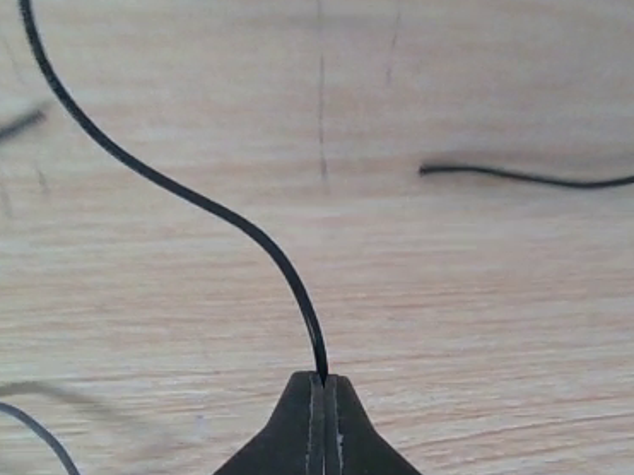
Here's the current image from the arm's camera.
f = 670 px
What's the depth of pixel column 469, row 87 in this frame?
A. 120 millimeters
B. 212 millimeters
B.
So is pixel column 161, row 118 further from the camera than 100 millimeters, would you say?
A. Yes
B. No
A.
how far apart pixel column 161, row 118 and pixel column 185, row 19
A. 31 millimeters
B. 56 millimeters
A.
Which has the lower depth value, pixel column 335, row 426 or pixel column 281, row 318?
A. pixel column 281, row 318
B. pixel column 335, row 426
B.
